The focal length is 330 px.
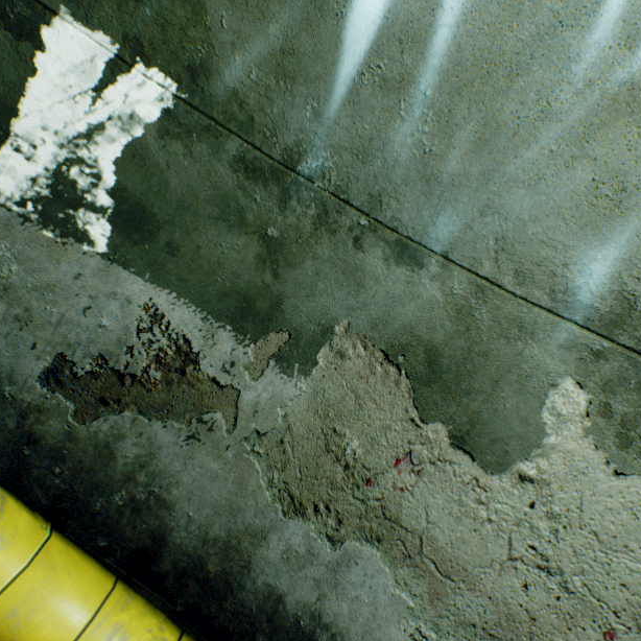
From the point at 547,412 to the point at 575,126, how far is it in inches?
45.7

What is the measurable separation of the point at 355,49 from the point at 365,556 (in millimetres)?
2412

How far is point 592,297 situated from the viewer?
139 centimetres

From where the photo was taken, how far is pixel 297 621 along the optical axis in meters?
1.84

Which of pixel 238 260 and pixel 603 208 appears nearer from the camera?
pixel 603 208

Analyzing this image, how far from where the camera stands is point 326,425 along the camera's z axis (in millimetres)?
1825

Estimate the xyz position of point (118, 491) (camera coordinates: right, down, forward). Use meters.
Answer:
(-1.21, 1.02, 2.01)

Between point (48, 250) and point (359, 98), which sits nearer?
point (359, 98)

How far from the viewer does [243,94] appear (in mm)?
1596

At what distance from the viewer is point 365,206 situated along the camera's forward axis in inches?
65.7

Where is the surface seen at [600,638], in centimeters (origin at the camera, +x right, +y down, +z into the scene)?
(108, 122, 131)

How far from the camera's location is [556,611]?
1391mm

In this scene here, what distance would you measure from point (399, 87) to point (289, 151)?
57cm

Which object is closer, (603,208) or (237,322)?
(603,208)

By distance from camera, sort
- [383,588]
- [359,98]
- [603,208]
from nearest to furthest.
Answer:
[603,208] < [359,98] < [383,588]

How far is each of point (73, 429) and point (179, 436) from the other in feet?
2.04

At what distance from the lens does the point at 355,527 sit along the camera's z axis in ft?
5.83

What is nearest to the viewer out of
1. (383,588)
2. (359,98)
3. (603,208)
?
(603,208)

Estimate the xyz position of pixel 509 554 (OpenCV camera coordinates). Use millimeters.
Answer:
(838, 1035, 1495)

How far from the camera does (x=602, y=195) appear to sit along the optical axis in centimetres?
130

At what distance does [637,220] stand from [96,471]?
294 centimetres

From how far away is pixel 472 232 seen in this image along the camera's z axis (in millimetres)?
1540

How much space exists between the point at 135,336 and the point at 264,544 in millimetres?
1382
